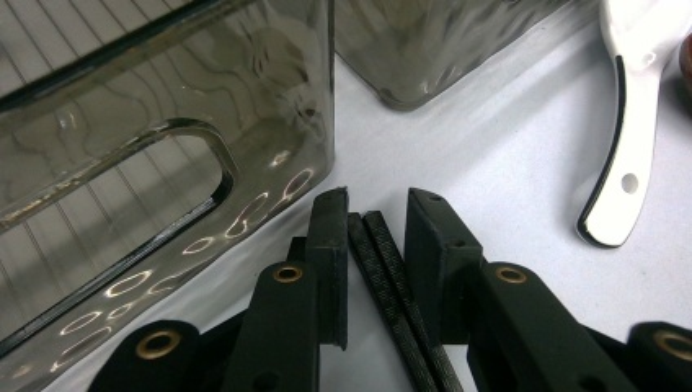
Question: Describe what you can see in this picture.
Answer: Black gripper jaws point at two dark, textured sticks on a white surface, with clear smoky-grey plastic bins to the left and at the top, and a white-handled utensil with black edging at the upper right.

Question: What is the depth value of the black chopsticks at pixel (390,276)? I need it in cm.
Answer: 10.8 centimetres

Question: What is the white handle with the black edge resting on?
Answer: The white surface

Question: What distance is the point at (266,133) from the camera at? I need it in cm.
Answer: 8.0 centimetres

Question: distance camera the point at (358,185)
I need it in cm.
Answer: 12.3 centimetres

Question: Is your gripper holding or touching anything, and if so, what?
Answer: My gripper's jaws are open around a pair of thin black textured sticks, but they don't appear to be gripping them.

